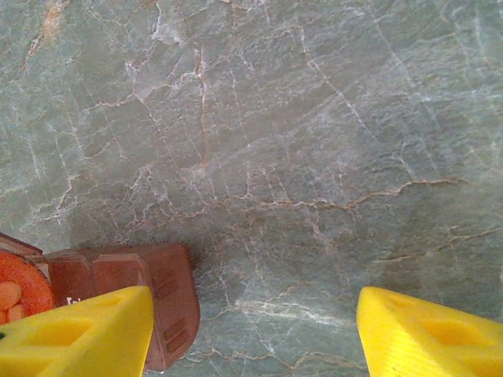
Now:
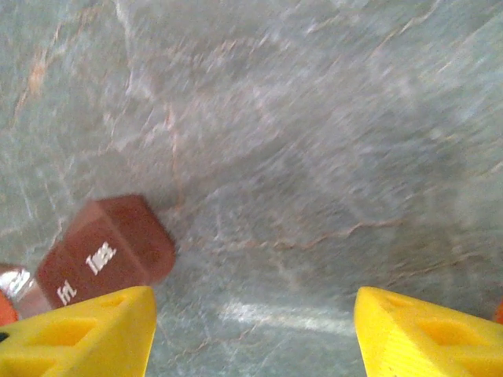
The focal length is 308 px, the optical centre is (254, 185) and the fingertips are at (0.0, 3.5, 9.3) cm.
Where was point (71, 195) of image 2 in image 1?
[83, 151]
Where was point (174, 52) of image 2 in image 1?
out of view
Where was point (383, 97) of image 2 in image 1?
[453, 37]
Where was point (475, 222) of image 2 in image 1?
out of view
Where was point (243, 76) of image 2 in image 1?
[288, 17]
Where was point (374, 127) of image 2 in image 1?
[439, 72]
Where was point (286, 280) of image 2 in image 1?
[321, 242]
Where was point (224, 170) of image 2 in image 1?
[259, 121]
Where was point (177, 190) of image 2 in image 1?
[204, 143]
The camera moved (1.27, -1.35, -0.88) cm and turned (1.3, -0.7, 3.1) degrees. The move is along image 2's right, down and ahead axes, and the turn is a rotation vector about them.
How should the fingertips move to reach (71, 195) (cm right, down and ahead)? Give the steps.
In image 1: (83, 151)
Lens distortion: small
Corrected for the turn = (83, 151) rotated by (-1.3, 0.7, -3.1) degrees = (87, 167)
Disparity in y = 167 - 195 = -28 px
Pixels from centre = 167 - 185 = -18 px
Depth = (focal length · move down - pixels from centre · move ahead) / disparity = (308 · (-1.35) - (-18) · (-0.88)) / (-28) = (-415.8 - 15.84) / (-28) = -431.64 / (-28) = 15.4 cm
Right of the camera ≈ -9.3 cm
Down from the camera ≈ 0.5 cm
From the fingertips = (right, down, depth) - fingertips = (-9.3, 0.5, 15.4) - (0.0, 3.5, 9.3) = (-9.3, -3.0, 6.1) cm
If I closed now, would that point be between the fingertips? no
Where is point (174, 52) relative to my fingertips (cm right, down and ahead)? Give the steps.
In image 1: out of view, so can't triangulate
Estimated depth ≈ 11.5 cm
Right of the camera = (x - centre x) · depth / focal length = (174 - 254) · 11.5 / 308 = -3.0 cm
Down from the camera = (y - centre y) · depth / focal length = (52 - 185) · 11.5 / 308 = -5.0 cm
From the fingertips = (right, down, depth) - fingertips = (-3.0, -5.0, 11.5) - (0.0, 3.5, 9.3) = (-3.0, -8.5, 2.2) cm
If I closed now, would that point be between the fingertips? no
